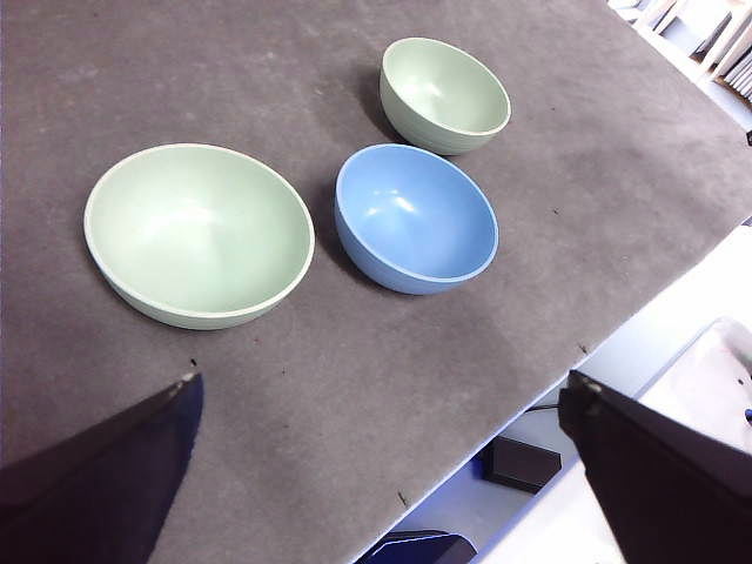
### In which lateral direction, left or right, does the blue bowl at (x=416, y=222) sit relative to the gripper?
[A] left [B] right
B

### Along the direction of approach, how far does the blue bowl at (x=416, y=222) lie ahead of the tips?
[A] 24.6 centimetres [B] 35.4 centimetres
B

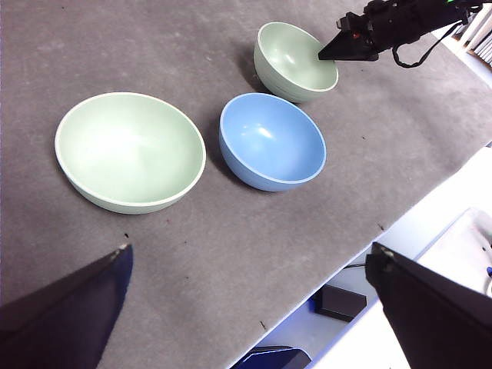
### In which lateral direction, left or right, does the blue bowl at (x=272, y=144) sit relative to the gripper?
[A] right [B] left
A

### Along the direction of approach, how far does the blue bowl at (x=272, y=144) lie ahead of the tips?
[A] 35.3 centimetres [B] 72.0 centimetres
A

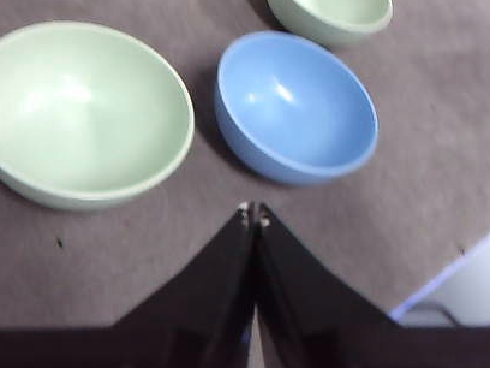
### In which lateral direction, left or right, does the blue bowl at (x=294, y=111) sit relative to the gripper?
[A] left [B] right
B

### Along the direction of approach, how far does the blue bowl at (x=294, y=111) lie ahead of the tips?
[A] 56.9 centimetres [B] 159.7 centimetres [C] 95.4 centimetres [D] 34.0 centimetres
D

